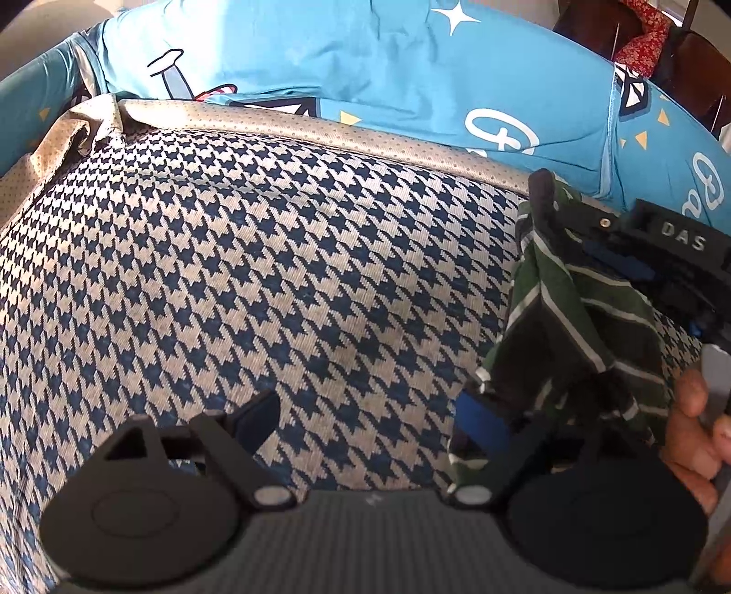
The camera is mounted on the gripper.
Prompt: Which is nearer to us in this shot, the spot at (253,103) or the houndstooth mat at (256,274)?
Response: The houndstooth mat at (256,274) is nearer the lens.

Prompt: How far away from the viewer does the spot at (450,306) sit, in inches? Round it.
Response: The camera is 9 in from the spot at (450,306).

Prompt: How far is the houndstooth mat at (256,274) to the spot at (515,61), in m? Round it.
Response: Best guess: 0.31 m.

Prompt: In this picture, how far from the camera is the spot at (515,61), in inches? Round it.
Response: Estimated at 9 in.

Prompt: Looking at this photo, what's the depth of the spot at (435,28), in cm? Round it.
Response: The spot at (435,28) sits about 24 cm away.

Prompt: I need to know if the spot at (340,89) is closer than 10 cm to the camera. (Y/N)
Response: N.

